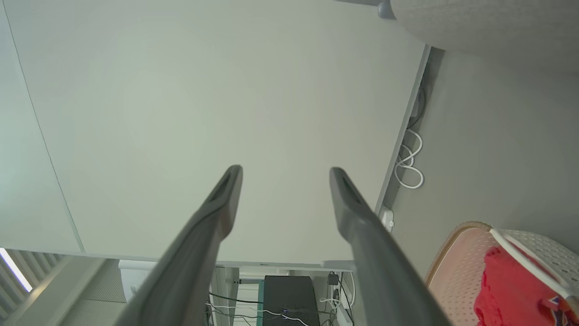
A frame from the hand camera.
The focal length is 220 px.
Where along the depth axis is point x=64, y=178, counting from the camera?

Looks like 74.3 centimetres.

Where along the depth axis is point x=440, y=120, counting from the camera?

Looks like 65.9 centimetres.

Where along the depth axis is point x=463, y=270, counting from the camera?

Looks like 44.3 centimetres.

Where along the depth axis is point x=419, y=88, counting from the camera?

Looks like 67.8 centimetres.

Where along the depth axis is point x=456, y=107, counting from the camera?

Looks like 60.3 centimetres.

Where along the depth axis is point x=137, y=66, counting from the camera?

Looks like 60.6 centimetres.

